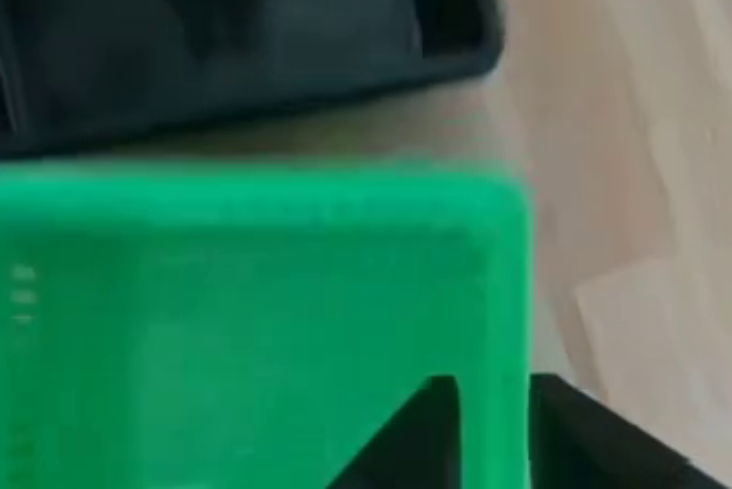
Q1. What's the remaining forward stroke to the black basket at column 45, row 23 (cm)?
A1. 13.5 cm

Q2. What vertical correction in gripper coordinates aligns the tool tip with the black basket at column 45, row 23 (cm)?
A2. Up by 5.4 cm

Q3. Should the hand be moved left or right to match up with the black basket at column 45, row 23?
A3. Left

